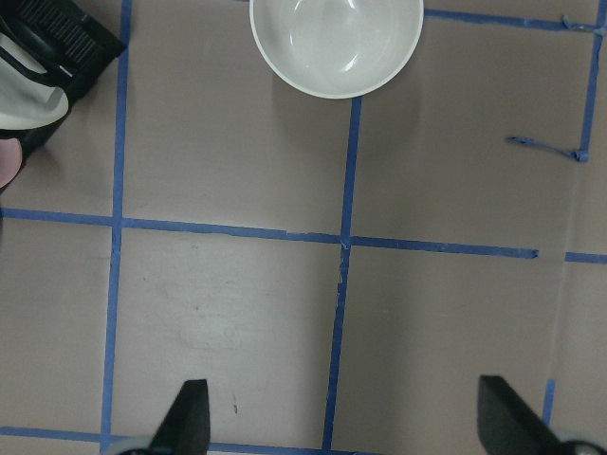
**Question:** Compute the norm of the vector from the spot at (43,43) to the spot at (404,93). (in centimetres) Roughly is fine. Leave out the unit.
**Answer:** 35

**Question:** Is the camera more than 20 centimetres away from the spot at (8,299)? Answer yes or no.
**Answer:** yes

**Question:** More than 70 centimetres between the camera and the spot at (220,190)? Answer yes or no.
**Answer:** no

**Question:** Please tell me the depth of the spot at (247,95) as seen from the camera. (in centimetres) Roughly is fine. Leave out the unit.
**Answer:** 45

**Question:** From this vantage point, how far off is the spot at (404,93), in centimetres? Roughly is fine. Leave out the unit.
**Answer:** 45

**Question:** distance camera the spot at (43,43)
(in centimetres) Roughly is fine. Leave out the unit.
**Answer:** 41

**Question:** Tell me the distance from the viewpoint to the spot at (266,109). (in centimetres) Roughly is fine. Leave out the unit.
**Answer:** 45

